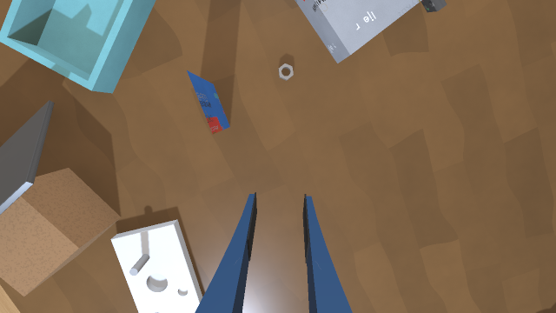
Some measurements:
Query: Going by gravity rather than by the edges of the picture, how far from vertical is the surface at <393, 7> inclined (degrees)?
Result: Approximately 90°
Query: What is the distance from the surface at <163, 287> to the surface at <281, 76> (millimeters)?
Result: Approximately 308 mm
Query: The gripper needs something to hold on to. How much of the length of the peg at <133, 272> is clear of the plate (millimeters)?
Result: Approximately 31 mm
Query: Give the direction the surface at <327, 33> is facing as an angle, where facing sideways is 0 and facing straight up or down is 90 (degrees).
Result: Approximately 0°
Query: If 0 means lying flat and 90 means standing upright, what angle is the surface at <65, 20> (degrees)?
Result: Approximately 0°
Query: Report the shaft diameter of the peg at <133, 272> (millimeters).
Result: Approximately 9 mm
